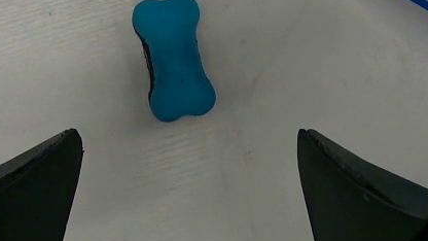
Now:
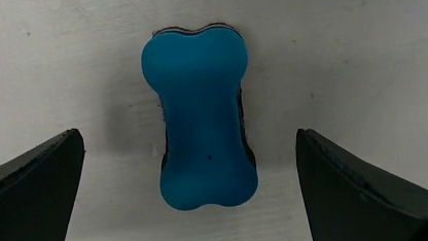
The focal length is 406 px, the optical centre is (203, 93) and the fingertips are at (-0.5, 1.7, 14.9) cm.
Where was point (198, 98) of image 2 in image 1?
[171, 39]
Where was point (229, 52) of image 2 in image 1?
[189, 8]
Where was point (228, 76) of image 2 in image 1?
[190, 25]
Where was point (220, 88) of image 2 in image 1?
[185, 32]
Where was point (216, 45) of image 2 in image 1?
[180, 5]
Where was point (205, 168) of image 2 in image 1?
[179, 89]
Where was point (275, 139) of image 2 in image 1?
[222, 73]
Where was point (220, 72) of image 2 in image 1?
[184, 22]
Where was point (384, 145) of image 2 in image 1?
[294, 73]
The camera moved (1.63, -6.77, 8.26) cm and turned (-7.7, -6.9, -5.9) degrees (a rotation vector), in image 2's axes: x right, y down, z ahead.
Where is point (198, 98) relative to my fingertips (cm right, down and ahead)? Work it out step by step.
In image 1: (171, 39)
Lens distortion: small
Without the rotation = (171, 39) rotated by (7.7, 6.9, 5.9) degrees = (228, -18)
Parallax in y = -18 - 98 = -116 px
Pixels from centre = -18 - 93 = -111 px
Depth = (focal length × move down - pixels from centre × move ahead) / parallax = (406 × (-6.77) - (-111) × 8.26) / (-116) = (-2748.62 - (-916.86)) / (-116) = -1831.76 / (-116) = 15.8 cm
Right of the camera = (x - centre x) × depth / focal length = (198 - 203) × 15.8 / 406 = -0.2 cm
Down from the camera = (y - centre y) × depth / focal length = (98 - 93) × 15.8 / 406 = 0.2 cm
From the fingertips = (right, down, depth) - fingertips = (-0.2, 0.2, 15.8) - (-0.5, 1.7, 14.9) = (0.3, -1.5, 0.9) cm
Would closing now pinch that exact spot? no
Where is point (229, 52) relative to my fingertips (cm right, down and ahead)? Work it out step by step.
In image 1: (189, 8)
Lens distortion: small
Without the rotation = (189, 8) rotated by (7.7, 6.9, 5.9) degrees = (250, -50)
Parallax in y = -50 - 52 = -102 px
Pixels from centre = -50 - 93 = -143 px
Depth = (focal length × move down - pixels from centre × move ahead) / parallax = (406 × (-6.77) - (-143) × 8.26) / (-102) = (-2748.62 - (-1181.18)) / (-102) = -1567.44 / (-102) = 15.4 cm
Right of the camera = (x - centre x) × depth / focal length = (229 - 203) × 15.4 / 406 = 1.0 cm
Down from the camera = (y - centre y) × depth / focal length = (52 - 93) × 15.4 / 406 = -1.6 cm
From the fingertips = (right, down, depth) - fingertips = (1.0, -1.6, 15.4) - (-0.5, 1.7, 14.9) = (1.5, -3.3, 0.5) cm
Would closing now pinch that exact spot? no
